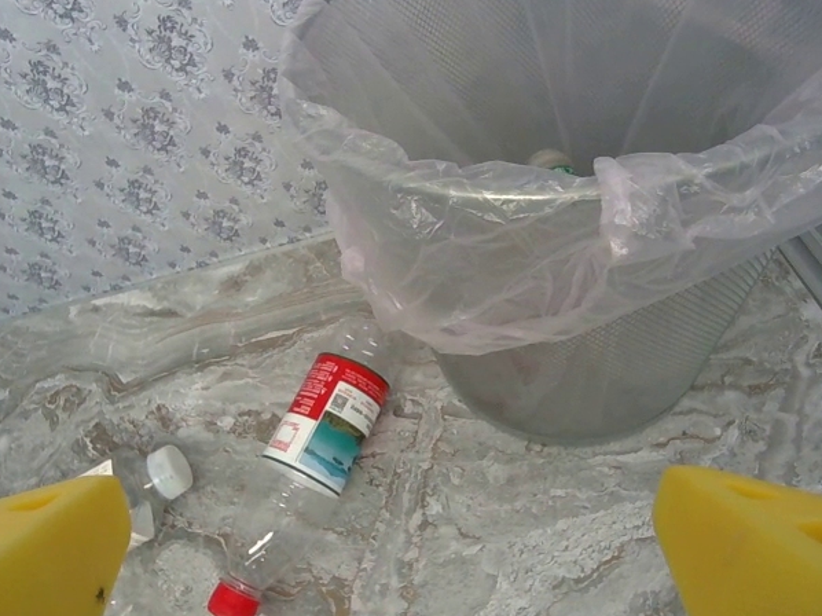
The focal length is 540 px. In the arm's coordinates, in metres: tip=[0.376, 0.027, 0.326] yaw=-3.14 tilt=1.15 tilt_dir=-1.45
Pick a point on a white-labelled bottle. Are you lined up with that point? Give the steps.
White-labelled bottle: pixel (303, 470)
Going straight down, the gripper lands: below the picture
Offset right in the picture ≈ -0.130 m
Offset up in the picture ≈ 0.111 m
Picture right, in the arm's axes = (cos(yaw), sin(yaw)) = (cos(-3.14), sin(-3.14)) = (-1.000, -0.002)
Picture up, in the arm's axes = (-sin(yaw), cos(yaw)) = (0.002, -1.000)
Move = offset right × picture right + offset up × picture up = -0.130 × (-1.000, -0.002) + 0.111 × (0.002, -1.000) = (0.130, -0.111) m
Target = tip + move = (0.376, 0.027) + (0.130, -0.111) = (0.506, -0.084) m
Distance to move = √(0.130² + (-0.111)²) = 0.171 m
Lined up (within 0.02 m)? 0.171 ≥ 0.02, so no
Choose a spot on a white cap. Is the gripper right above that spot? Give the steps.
White cap: pixel (171, 475)
Going straight down, the gripper lands: below the picture
Offset right in the picture ≈ -0.249 m
Offset up in the picture ≈ 0.126 m
Picture right, in the arm's axes = (cos(yaw), sin(yaw)) = (cos(-3.14), sin(-3.14)) = (-1.000, -0.002)
Picture up, in the arm's axes = (-sin(yaw), cos(yaw)) = (0.002, -1.000)
Move = offset right × picture right + offset up × picture up = -0.249 × (-1.000, -0.002) + 0.126 × (0.002, -1.000) = (0.249, -0.126) m
Target = tip + move = (0.376, 0.027) + (0.249, -0.126) = (0.625, -0.099) m
Distance to move = √(0.249² + (-0.126)²) = 0.279 m
Lined up (within 0.02 m)? 0.279 ≥ 0.02, so no
